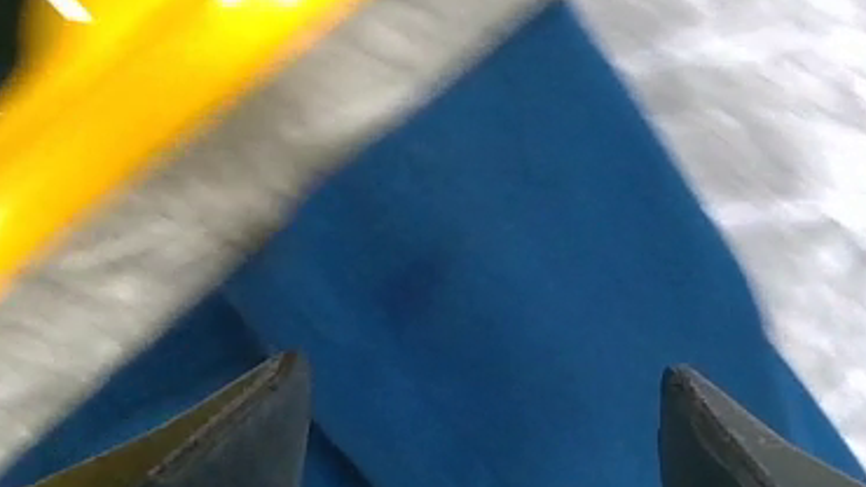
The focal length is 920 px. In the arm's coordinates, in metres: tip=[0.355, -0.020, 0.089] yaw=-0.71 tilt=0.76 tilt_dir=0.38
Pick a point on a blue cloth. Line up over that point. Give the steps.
Blue cloth: pixel (488, 291)
Going straight down, the gripper lands at: (370, 285)
Gap right in the picture: about 0.028 m
Gap up in the picture: about -0.004 m
Picture right, in the arm's axes = (cos(yaw), sin(yaw)) = (cos(-0.71), sin(-0.71)) = (0.758, -0.652)
Picture up, in the arm's axes = (-sin(yaw), cos(yaw)) = (0.652, 0.758)
Move = gap right * picture right + gap up * picture up = 0.028 * (0.758, -0.652) + (-0.004) * (0.652, 0.758) = (0.019, -0.021) m
Goal = tip + move = (0.355, -0.020) + (0.019, -0.021) = (0.374, -0.041) m
Distance to move = sqrt(0.019^2 + (-0.021)^2) = 0.028 m
Already lined up (within 0.02 m)? 0.028 >= 0.02, so no
